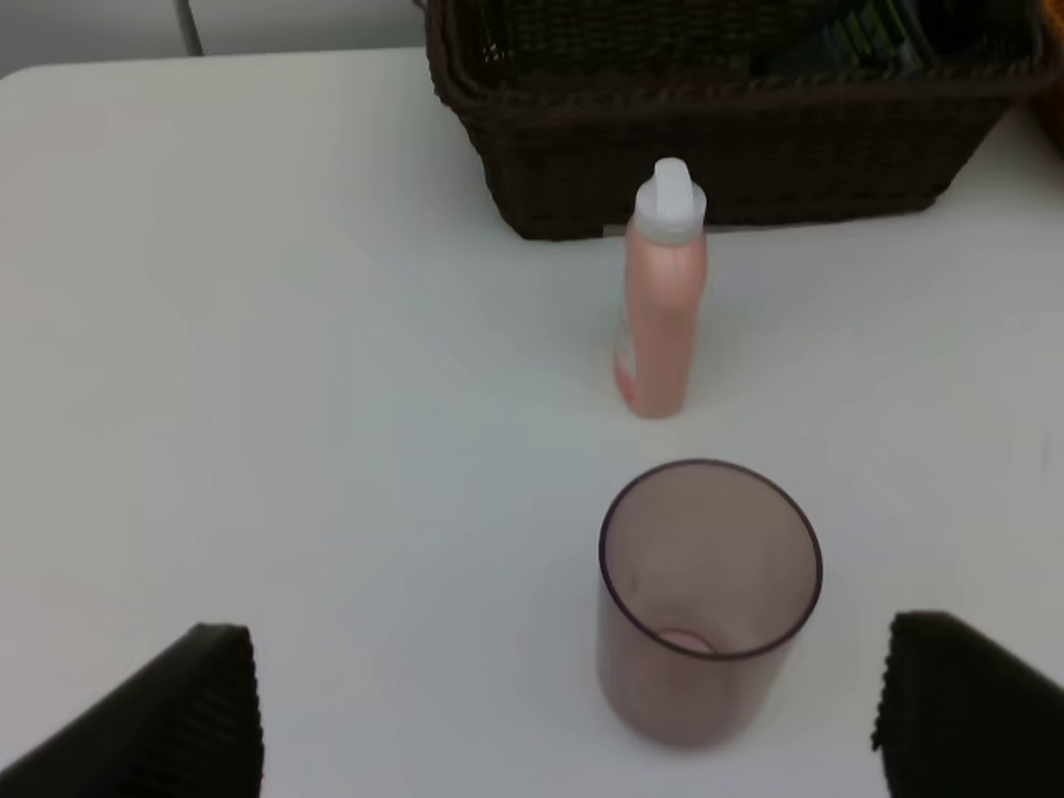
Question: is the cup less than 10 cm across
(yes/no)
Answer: Yes.

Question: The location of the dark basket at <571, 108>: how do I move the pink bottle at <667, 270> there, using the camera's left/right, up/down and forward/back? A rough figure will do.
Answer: 4 cm to the left, 8 cm up, 4 cm forward.

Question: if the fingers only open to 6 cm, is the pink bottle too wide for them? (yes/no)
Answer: No.

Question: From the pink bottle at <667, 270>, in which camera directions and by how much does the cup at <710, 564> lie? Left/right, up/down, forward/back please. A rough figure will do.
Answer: 1 cm to the right, 11 cm down, 3 cm back.

